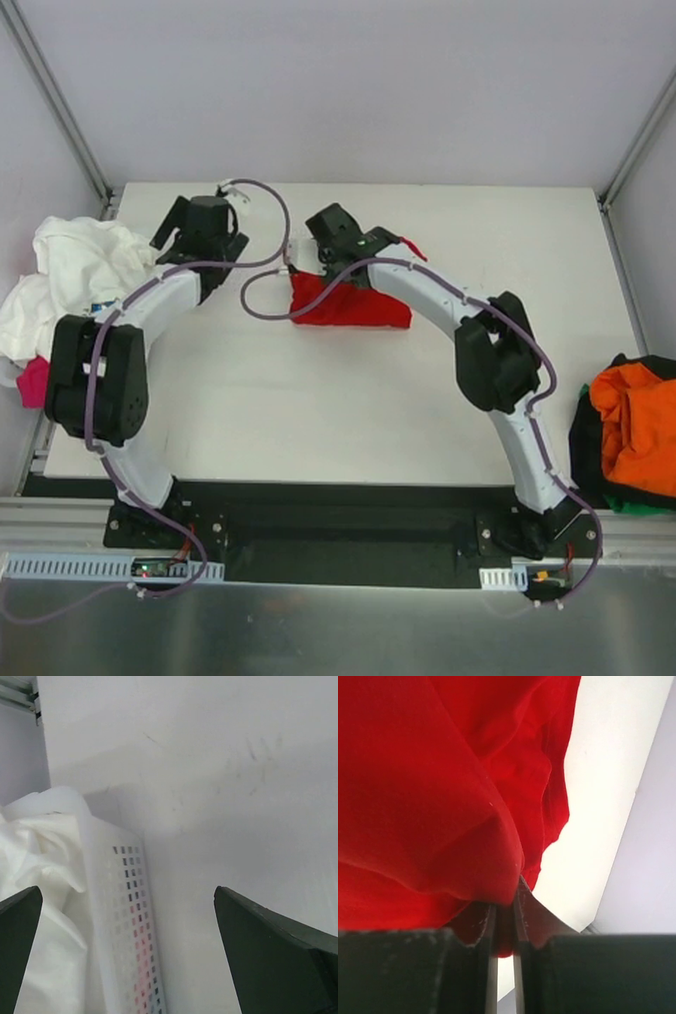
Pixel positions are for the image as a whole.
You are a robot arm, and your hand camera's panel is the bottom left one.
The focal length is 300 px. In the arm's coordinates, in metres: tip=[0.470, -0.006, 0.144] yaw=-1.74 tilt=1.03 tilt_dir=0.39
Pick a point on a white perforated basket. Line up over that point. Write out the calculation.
White perforated basket: pixel (132, 923)
Spot straight below the gripper: (231, 870)
Error right in the picture: about -0.065 m
Error up in the picture: about -0.047 m
Picture right, in the arm's axes = (cos(yaw), sin(yaw)) = (cos(-1.74), sin(-1.74)) = (-0.168, -0.986)
Picture up, in the arm's axes = (-sin(yaw), cos(yaw)) = (0.986, -0.168)
Move = error right * picture right + error up * picture up = -0.065 * (-0.168, -0.986) + (-0.047) * (0.986, -0.168) = (-0.035, 0.072) m
New position = tip + move = (0.470, -0.006) + (-0.035, 0.072) = (0.435, 0.066) m
Distance to move = sqrt((-0.035)^2 + 0.072^2) = 0.080 m
Lined up already (within 0.02 m)? 0.080 >= 0.02, so no
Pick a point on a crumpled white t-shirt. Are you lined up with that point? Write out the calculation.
Crumpled white t-shirt: pixel (0, 862)
Spot straight below the gripper: (231, 870)
Error right in the picture: about -0.141 m
Error up in the picture: about 0.006 m
Picture right, in the arm's axes = (cos(yaw), sin(yaw)) = (cos(-1.74), sin(-1.74)) = (-0.168, -0.986)
Picture up, in the arm's axes = (-sin(yaw), cos(yaw)) = (0.986, -0.168)
Move = error right * picture right + error up * picture up = -0.141 * (-0.168, -0.986) + 0.006 * (0.986, -0.168) = (0.030, 0.138) m
New position = tip + move = (0.470, -0.006) + (0.030, 0.138) = (0.500, 0.132) m
Distance to move = sqrt(0.030^2 + 0.138^2) = 0.141 m
Lined up (within 0.02 m)? 0.141 >= 0.02, so no
